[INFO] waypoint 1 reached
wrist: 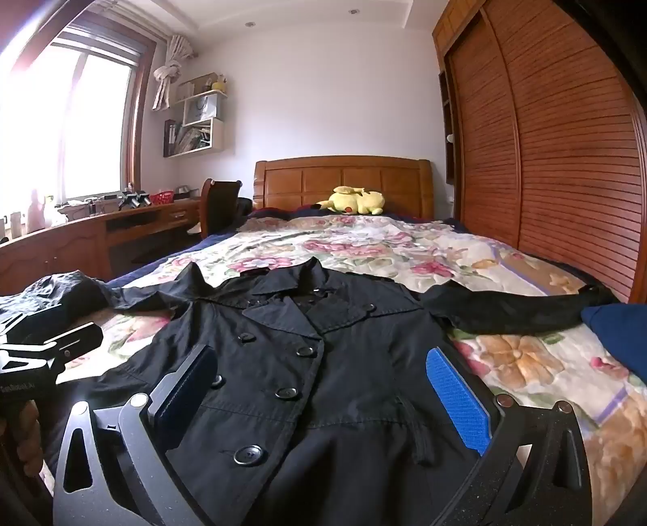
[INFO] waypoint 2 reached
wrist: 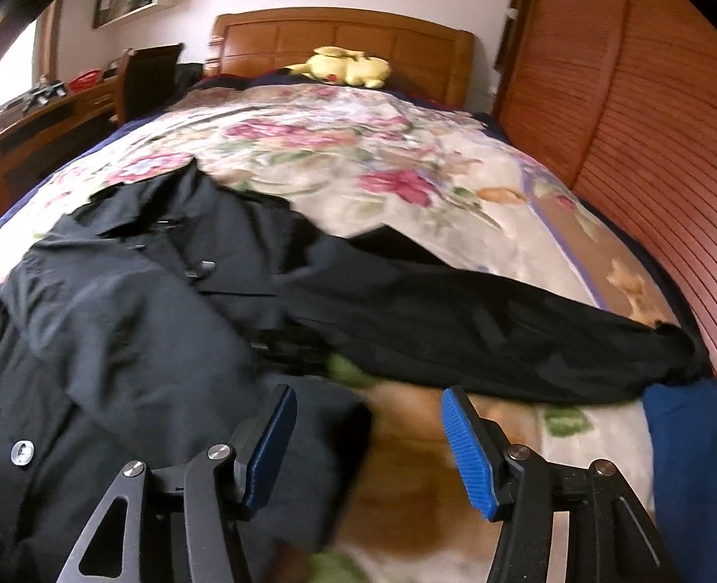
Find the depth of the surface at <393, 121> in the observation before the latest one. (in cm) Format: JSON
{"value_cm": 169.7}
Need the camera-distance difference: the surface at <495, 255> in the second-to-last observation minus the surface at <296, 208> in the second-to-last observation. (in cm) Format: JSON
{"value_cm": -124.1}
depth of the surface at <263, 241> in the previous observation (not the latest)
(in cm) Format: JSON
{"value_cm": 108.7}
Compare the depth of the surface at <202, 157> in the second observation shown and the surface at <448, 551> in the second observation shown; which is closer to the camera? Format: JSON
{"value": "surface at <448, 551> in the second observation shown"}
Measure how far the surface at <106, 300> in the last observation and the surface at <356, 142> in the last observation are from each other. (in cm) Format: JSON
{"value_cm": 60.1}
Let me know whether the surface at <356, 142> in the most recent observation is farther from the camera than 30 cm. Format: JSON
{"value": true}
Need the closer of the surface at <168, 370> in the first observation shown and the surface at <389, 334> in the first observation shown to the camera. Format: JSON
{"value": "surface at <168, 370> in the first observation shown"}
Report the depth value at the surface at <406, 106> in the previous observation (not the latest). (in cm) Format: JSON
{"value_cm": 163.6}
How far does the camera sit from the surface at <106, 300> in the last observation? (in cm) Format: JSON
{"value_cm": 21.8}
